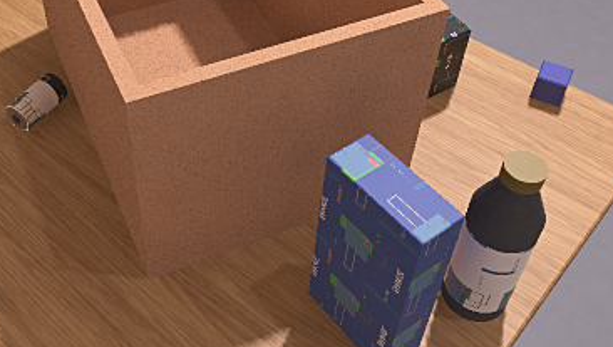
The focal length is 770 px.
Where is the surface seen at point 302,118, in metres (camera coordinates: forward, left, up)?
(0.617, 0.004, 0.044)

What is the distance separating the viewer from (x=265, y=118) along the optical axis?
59.6cm

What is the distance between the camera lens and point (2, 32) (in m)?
0.88

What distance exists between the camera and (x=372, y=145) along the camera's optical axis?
1.844ft

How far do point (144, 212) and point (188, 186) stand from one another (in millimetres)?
40

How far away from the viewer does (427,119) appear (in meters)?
0.83

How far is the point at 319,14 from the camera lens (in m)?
0.78

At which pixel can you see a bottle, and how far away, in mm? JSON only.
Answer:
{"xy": [496, 238], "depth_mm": 601}

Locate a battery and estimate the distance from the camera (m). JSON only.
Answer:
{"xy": [36, 101], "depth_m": 0.769}

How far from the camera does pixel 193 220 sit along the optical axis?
2.129 feet

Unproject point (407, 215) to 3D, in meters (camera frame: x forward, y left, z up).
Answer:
(0.524, -0.064, -0.026)

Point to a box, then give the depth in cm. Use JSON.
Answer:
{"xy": [381, 250], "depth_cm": 55.4}

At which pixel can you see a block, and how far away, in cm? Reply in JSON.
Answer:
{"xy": [551, 82], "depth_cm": 84.1}

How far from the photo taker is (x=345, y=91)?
2.027ft

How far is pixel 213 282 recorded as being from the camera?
2.251 feet
